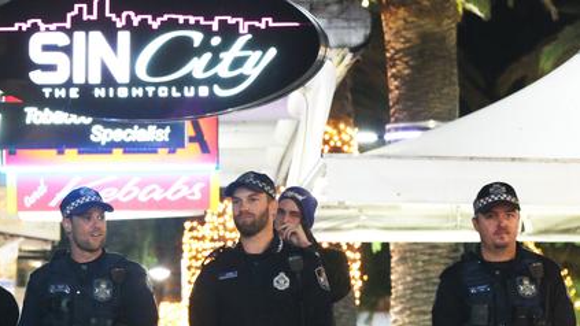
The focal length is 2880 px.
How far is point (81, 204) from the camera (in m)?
14.691
